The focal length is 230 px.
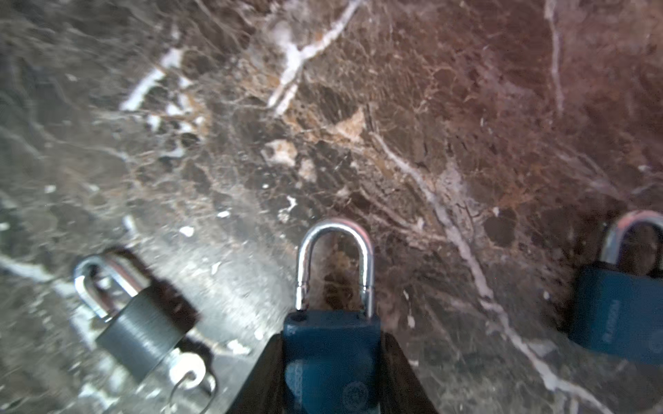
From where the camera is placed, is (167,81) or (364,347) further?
(167,81)

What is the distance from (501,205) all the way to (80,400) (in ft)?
0.77

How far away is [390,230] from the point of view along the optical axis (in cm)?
11.3

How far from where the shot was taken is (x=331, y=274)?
0.12 metres

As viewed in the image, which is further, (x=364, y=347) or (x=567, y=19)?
(x=567, y=19)

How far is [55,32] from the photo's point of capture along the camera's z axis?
0.11 metres

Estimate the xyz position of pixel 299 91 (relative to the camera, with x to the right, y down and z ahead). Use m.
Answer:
(-0.014, -0.055, 0.111)

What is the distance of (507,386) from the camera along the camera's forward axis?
0.12m

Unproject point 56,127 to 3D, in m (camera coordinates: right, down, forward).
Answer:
(-0.134, -0.041, 0.114)

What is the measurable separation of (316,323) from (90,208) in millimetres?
125

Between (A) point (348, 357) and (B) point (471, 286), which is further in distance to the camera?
(B) point (471, 286)

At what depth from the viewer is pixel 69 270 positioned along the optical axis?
0.386 ft

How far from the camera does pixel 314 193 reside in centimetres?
11.3

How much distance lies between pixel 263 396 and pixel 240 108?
0.357ft

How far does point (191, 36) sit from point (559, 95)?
176mm

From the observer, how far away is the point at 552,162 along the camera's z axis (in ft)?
0.36

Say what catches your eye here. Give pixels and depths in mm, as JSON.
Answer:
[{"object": "blue padlock", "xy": [332, 361], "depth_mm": 82}]

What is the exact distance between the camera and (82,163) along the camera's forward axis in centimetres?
11.5
